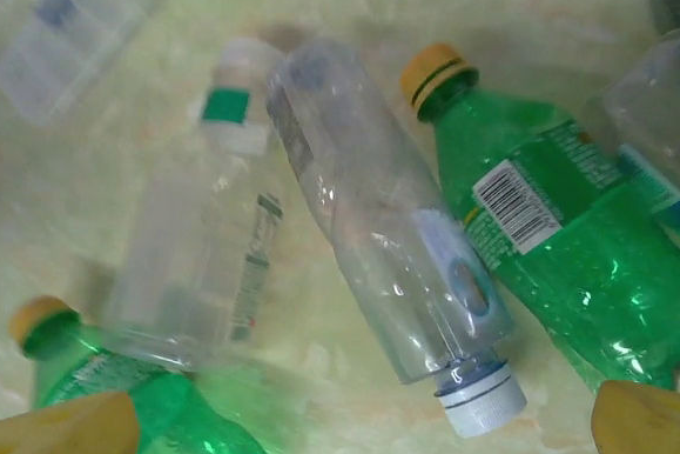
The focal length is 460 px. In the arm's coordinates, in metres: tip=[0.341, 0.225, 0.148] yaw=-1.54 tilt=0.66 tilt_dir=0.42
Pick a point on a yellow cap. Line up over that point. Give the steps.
Yellow cap: pixel (438, 64)
Where the gripper would land: (427, 361)
Gap right in the image ≈ 0.011 m
Gap up in the image ≈ 0.121 m
Image right, in the arm's axes = (cos(yaw), sin(yaw)) = (cos(-1.54), sin(-1.54)) = (0.031, -1.000)
Image up, in the arm's axes = (-sin(yaw), cos(yaw)) = (1.000, 0.031)
Move = gap right * image right + gap up * image up = 0.011 * (0.031, -1.000) + 0.121 * (1.000, 0.031) = (0.121, -0.007) m
Goal = tip + move = (0.341, 0.225) + (0.121, -0.007) = (0.462, 0.218) m
Length of the move = sqrt(0.121^2 + (-0.007)^2) = 0.121 m
Lined up already (within 0.02 m)? 0.121 >= 0.02, so no
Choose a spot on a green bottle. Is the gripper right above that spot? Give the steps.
Green bottle: pixel (634, 311)
Where the gripper would land: (427, 361)
Gap right in the image ≈ 0.071 m
Gap up in the image ≈ 0.017 m
Image right, in the arm's axes = (cos(yaw), sin(yaw)) = (cos(-1.54), sin(-1.54)) = (0.031, -1.000)
Image up, in the arm's axes = (-sin(yaw), cos(yaw)) = (1.000, 0.031)
Move = gap right * image right + gap up * image up = 0.071 * (0.031, -1.000) + 0.017 * (1.000, 0.031) = (0.019, -0.070) m
Goal = tip + move = (0.341, 0.225) + (0.019, -0.070) = (0.360, 0.155) m
Length of the move = sqrt(0.019^2 + (-0.070)^2) = 0.073 m
Lined up (within 0.02 m)? 0.073 >= 0.02, so no
